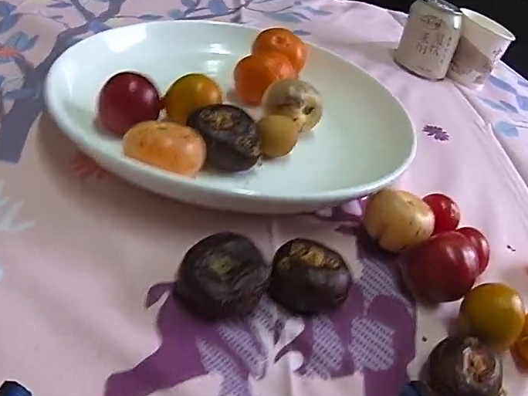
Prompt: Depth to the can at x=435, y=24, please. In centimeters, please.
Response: ~43.3cm.

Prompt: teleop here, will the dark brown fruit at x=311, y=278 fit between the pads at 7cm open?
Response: Yep.

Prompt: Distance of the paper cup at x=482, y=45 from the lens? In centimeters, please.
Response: ~44.0cm.

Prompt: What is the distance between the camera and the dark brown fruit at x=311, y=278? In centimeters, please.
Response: ~21.7cm.

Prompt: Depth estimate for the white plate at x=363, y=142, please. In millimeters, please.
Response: ~325mm.

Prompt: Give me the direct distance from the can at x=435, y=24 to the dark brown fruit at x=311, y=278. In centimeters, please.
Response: ~39.6cm.

